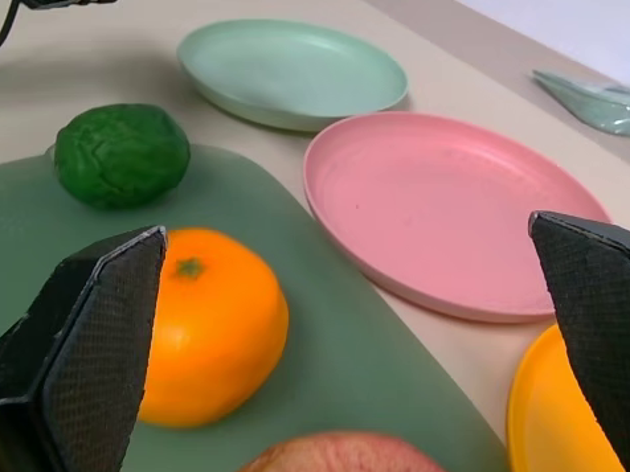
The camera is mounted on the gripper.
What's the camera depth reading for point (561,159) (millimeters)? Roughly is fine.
444 mm
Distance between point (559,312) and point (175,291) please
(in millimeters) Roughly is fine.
123 mm
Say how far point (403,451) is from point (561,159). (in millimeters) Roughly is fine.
374 mm
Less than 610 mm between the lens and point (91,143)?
yes
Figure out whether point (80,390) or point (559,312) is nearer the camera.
point (80,390)
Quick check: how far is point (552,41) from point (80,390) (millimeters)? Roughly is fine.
791 mm
